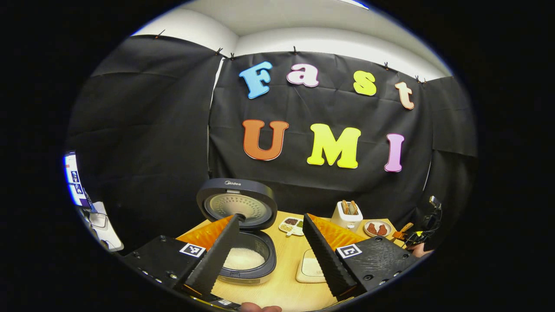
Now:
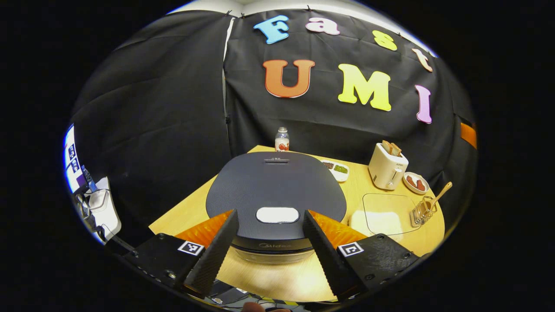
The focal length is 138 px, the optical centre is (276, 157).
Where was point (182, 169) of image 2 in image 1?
[169, 212]
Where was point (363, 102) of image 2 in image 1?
[330, 163]
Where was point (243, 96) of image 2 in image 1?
[223, 154]
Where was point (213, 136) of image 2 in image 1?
[196, 187]
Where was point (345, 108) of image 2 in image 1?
[313, 170]
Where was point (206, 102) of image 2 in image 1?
[191, 156]
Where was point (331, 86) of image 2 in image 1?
[302, 149]
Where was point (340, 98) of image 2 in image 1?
[308, 160]
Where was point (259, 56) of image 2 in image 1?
[240, 112]
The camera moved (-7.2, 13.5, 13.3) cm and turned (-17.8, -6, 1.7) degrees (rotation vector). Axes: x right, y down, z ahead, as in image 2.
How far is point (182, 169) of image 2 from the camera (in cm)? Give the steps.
In image 1: (169, 212)
Lens distortion: too large to triangulate
Estimated depth ≈ 70.9 cm
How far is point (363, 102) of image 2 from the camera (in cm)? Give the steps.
In image 1: (330, 163)
Lens distortion: too large to triangulate
Estimated depth ≈ 60.4 cm
